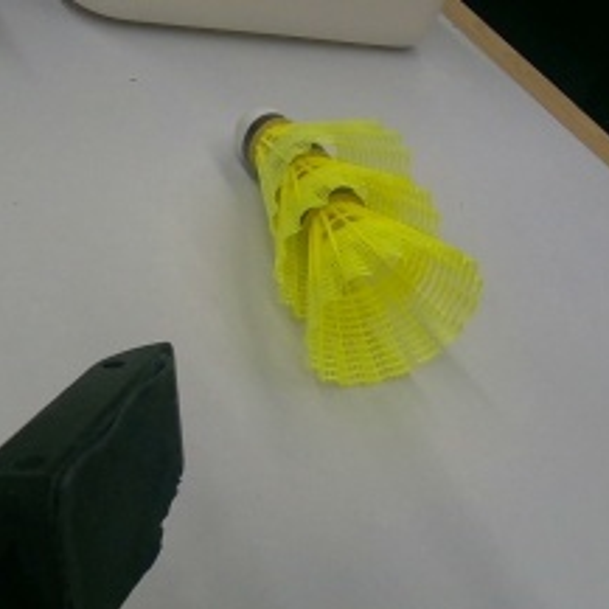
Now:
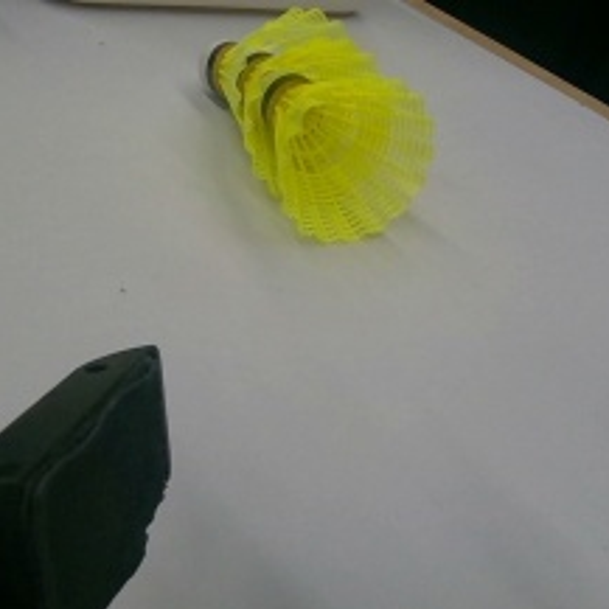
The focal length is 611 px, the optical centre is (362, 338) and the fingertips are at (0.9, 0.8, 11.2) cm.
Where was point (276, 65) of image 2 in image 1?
[328, 174]
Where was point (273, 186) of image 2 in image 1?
[298, 311]
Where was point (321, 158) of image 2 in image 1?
[353, 286]
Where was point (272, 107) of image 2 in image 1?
[313, 221]
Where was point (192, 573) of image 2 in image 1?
out of view
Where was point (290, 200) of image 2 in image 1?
[314, 333]
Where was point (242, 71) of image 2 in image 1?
[289, 161]
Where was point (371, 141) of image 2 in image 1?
[411, 274]
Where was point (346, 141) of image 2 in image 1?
[385, 268]
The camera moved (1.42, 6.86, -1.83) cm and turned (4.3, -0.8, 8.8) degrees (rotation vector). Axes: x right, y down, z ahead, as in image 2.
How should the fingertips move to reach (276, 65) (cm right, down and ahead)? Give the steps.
Same point in image 1: (328, 174)
Lens distortion: small
Without the rotation = (328, 174) rotated by (-4.3, 0.8, -8.8) degrees = (316, 229)
Disparity in y = 229 - 65 = 164 px
Pixels from centre = 229 - 338 = -109 px
Depth = (focal length · move down - pixels from centre · move ahead) / disparity = (611 · 6.86 - (-109) · (-1.83)) / 164 = (4191.46 - 199.47) / 164 = 3991.99 / 164 = 24.3 cm
Right of the camera = (x - centre x) · depth / focal length = (276 - 362) · 24.3 / 611 = -3.4 cm
Down from the camera = (y - centre y) · depth / focal length = (65 - 338) · 24.3 / 611 = -10.9 cm
Offset = (right, down, depth) - fingertips = (-3.4, -10.9, 24.3) - (0.9, 0.8, 11.2) = (-4.3, -11.7, 13.1) cm
Between the fingers? no
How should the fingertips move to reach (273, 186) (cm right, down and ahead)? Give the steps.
Same point in image 1: (298, 311)
Lens distortion: small
Without the rotation = (298, 311) rotated by (-4.3, 0.8, -8.8) degrees = (307, 366)
Disparity in y = 366 - 186 = 180 px
Pixels from centre = 366 - 338 = 28 px
Depth = (focal length · move down - pixels from centre · move ahead) / disparity = (611 · 6.86 - 28 · (-1.83)) / 180 = (4191.46 - (-51.24)) / 180 = 4242.7 / 180 = 23.6 cm
Right of the camera = (x - centre x) · depth / focal length = (273 - 362) · 23.6 / 611 = -3.4 cm
Down from the camera = (y - centre y) · depth / focal length = (186 - 338) · 23.6 / 611 = -5.9 cm
Offset = (right, down, depth) - fingertips = (-3.4, -5.9, 23.6) - (0.9, 0.8, 11.2) = (-4.3, -6.7, 12.4) cm
Between the fingers? no
